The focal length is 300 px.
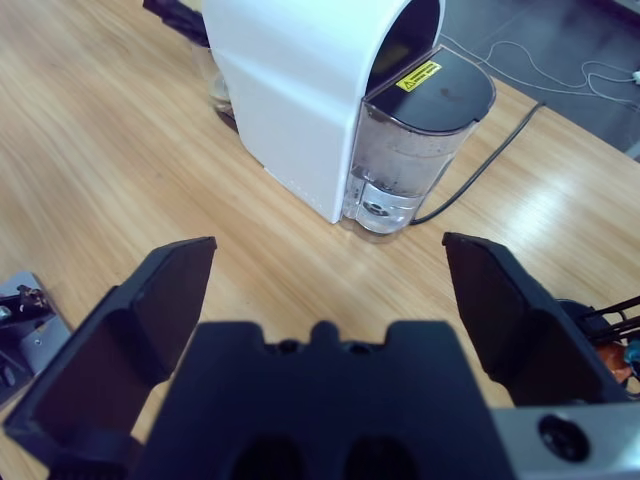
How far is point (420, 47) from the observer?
239 mm

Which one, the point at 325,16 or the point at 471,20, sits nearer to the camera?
the point at 325,16

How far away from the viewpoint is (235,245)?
337 millimetres

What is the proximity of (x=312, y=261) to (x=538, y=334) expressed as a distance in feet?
0.89

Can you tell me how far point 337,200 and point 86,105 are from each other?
0.41 metres

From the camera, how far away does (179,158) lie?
1.273ft

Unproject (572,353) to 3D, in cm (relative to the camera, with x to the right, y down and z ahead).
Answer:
(5.3, 2.1, 6.3)

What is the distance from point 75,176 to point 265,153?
24.0cm

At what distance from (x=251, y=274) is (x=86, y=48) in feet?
1.68

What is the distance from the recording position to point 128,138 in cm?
39.8

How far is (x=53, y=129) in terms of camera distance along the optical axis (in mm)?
397

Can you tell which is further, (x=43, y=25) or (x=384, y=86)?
(x=43, y=25)

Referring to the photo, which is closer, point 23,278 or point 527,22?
point 23,278

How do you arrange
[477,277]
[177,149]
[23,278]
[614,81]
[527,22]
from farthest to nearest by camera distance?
1. [527,22]
2. [614,81]
3. [177,149]
4. [23,278]
5. [477,277]

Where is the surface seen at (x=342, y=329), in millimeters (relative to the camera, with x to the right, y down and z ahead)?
(15, 77, 303)

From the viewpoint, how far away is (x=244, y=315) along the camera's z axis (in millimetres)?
303

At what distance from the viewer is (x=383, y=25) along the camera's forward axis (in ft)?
0.59

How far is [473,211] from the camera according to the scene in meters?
0.38

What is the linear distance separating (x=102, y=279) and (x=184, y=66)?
1.198 feet

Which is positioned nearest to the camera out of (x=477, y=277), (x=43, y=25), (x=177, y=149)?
(x=477, y=277)

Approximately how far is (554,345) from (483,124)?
0.48 metres

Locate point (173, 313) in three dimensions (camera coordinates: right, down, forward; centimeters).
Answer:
(-4.6, 1.8, 8.9)

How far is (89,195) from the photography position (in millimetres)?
354
